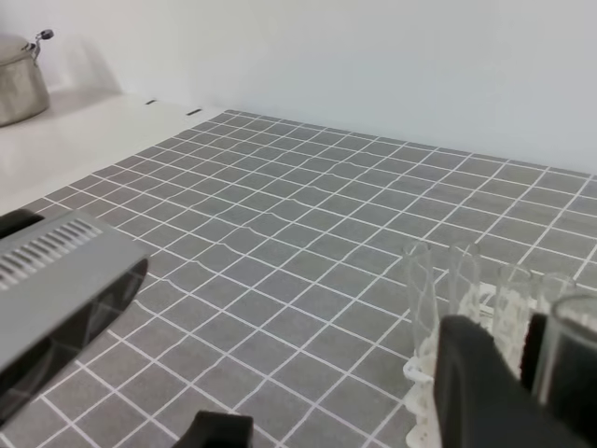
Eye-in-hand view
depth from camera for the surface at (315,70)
81.9 cm
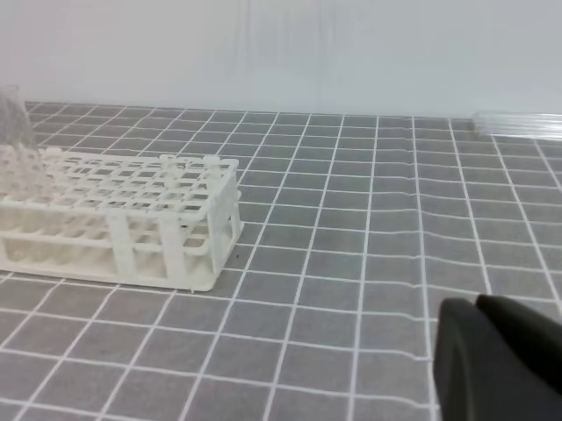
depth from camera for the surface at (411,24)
66.2 cm
